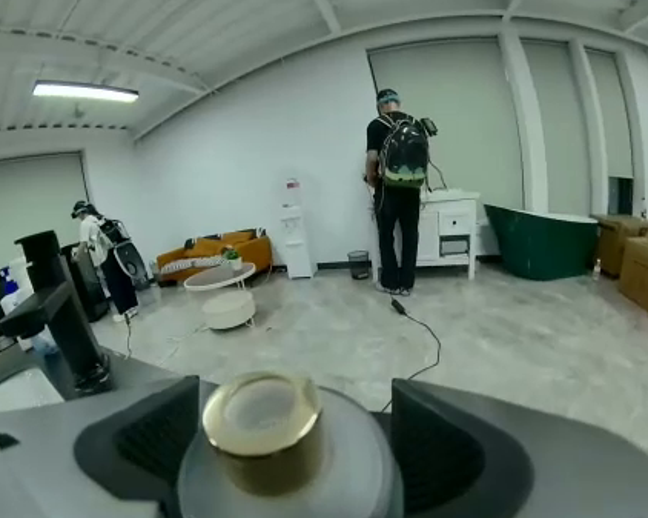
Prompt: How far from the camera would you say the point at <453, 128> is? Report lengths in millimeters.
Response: Roughly 2443 mm.

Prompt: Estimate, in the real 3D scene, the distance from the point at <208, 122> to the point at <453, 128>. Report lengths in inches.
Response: Looks like 134.9 in.

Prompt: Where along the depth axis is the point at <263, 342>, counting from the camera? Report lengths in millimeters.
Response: Looks like 1643 mm.

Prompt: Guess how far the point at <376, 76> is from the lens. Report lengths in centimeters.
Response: Depth: 246.5 cm.

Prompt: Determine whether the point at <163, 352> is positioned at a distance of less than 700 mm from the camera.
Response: No

